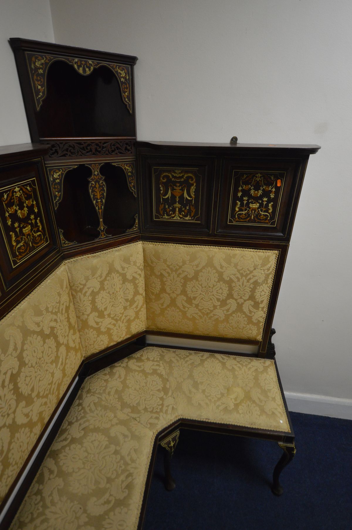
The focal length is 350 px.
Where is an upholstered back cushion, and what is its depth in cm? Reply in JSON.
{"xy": [207, 289], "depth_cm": 166.1}
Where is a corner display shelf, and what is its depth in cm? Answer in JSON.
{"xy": [83, 137], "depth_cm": 140.0}
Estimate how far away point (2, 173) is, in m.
1.05
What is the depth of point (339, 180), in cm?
150.2
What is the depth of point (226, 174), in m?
1.46
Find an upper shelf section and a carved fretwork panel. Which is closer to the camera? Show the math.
Upper shelf section: pixel (75, 92), depth ≈ 142.2 cm
Carved fretwork panel: pixel (80, 67), depth ≈ 128.7 cm
Compare the depths: 128.7 < 142.2
Closer to the camera: carved fretwork panel
